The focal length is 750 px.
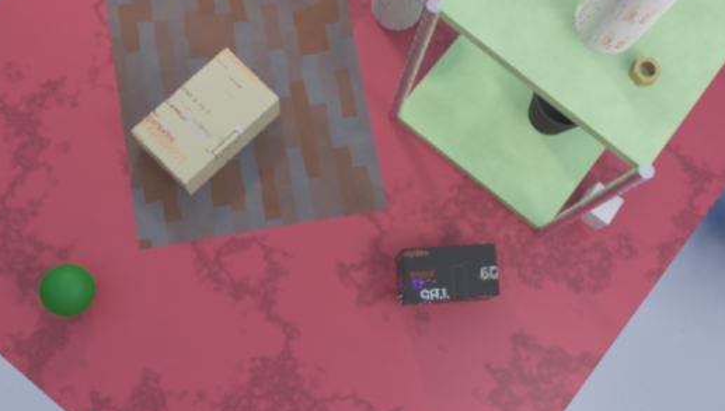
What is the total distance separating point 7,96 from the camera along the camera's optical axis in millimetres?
1035

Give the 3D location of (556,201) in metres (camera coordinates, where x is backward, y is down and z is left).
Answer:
(-1.054, -0.006, -0.274)

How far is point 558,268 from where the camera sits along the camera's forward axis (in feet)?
3.436

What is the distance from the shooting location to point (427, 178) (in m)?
1.060

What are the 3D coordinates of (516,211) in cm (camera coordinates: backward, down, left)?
(-105.0, 0.8, -21.7)

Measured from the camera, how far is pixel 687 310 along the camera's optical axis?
1.978 m

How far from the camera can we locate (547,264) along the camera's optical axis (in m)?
1.047

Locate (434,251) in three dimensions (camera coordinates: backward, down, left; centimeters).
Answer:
(-96.2, 6.0, -9.2)

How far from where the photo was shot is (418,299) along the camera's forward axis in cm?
94.7

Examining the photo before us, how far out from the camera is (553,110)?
1080mm

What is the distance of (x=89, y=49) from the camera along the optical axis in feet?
3.475

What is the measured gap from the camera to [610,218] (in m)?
1.026
